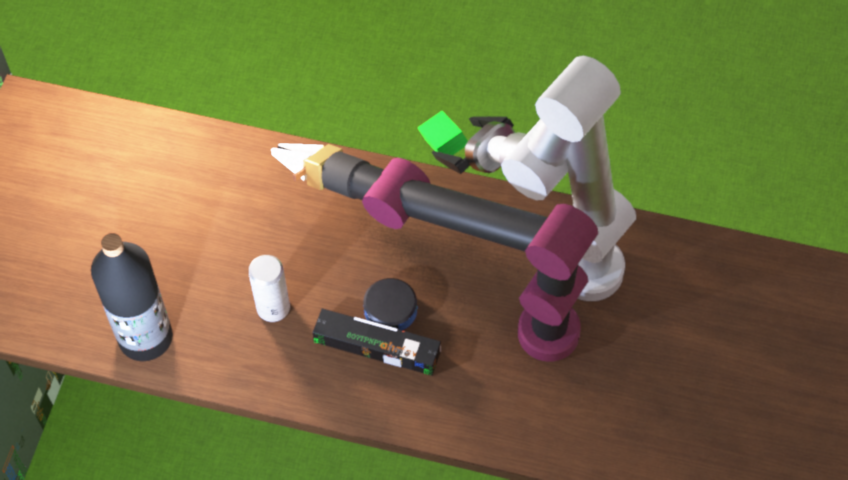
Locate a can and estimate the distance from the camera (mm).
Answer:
(269, 288), 2595 mm

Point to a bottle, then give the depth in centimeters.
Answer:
(131, 299), 248.6 centimeters

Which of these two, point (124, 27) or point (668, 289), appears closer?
point (668, 289)

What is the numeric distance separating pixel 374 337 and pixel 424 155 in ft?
4.110

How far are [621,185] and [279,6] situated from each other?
0.936 m

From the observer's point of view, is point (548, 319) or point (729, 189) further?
point (729, 189)

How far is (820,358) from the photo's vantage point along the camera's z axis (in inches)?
104.64

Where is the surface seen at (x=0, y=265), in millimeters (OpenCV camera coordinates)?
(-689, 41, 2754)

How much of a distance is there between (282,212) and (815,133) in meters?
1.563

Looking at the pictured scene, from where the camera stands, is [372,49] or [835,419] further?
[372,49]

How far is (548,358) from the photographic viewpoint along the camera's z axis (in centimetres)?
264.6

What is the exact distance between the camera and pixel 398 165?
2.574 meters

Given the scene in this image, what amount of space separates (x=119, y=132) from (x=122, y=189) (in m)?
0.113

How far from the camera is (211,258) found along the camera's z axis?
2.756m

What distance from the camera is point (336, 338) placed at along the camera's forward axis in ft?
8.670

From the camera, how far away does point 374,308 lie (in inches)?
105.11

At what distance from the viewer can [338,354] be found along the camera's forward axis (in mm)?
2670

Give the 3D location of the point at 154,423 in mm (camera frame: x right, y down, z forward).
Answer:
(-563, 383, 3535)

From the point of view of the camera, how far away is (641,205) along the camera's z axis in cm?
377.5
